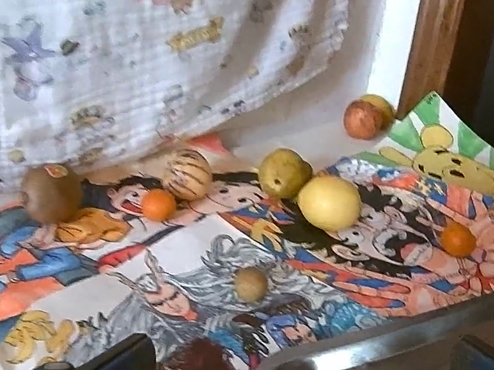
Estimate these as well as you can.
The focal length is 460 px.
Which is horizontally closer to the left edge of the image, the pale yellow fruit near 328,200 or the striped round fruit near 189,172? The striped round fruit
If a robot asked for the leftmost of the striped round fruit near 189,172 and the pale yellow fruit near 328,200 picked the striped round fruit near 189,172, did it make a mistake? No
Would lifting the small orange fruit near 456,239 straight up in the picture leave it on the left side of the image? No
